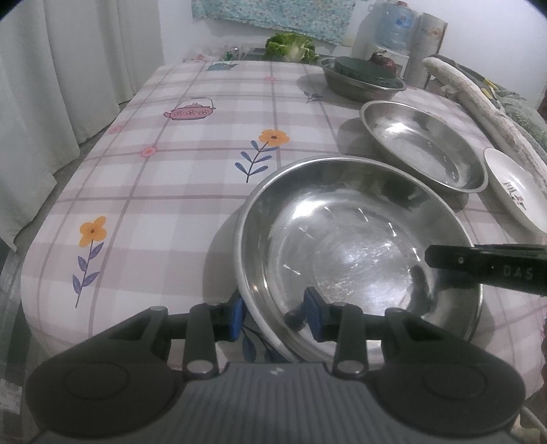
Operator: Would pixel x=268, y=154 be farther from the viewpoint than pixel x=246, y=30? Answer yes or no.
Robot: no
Operator: Is the camera more than 20 inches away from pixel x=72, y=134? Answer yes or no.
Robot: yes
Operator: Figure out the depth difference between pixel x=459, y=110 and the closer pixel x=363, y=147
Reply in plain English.
Robot: Pixel x=459, y=110 is farther from the camera than pixel x=363, y=147 by 7.5 inches.
Operator: Give me the direct distance from pixel x=459, y=110 to pixel x=363, y=147. Reply in plain English.
Robot: The direct distance between pixel x=459, y=110 and pixel x=363, y=147 works out to 18.6 inches.
Operator: Estimate depth: pixel x=476, y=160. Reply in plain English.
Robot: The camera sees pixel x=476, y=160 at a depth of 10.7 inches.
Operator: Estimate the distance from the camera to pixel x=296, y=86. Reply in plain English.
Robot: In camera coordinates, pixel x=296, y=86 has a depth of 15.6 inches.
